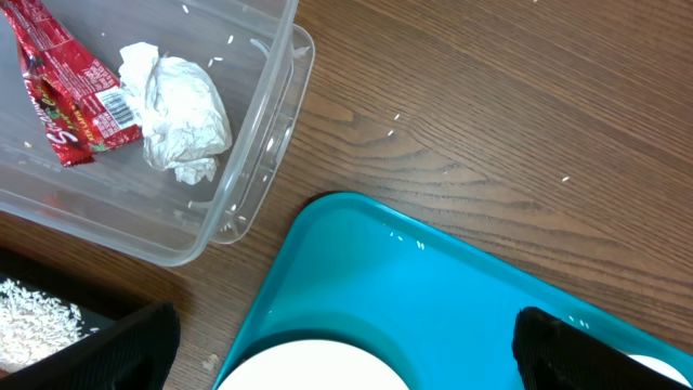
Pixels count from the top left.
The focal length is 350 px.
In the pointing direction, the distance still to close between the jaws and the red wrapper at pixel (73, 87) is 0.177 m.
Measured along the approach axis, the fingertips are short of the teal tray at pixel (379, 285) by 0.170 m.
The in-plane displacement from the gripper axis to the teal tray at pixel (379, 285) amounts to 0.028 m right and 0.132 m down.
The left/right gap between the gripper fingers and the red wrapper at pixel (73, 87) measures 0.189 m left.
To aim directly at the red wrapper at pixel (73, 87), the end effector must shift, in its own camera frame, up.
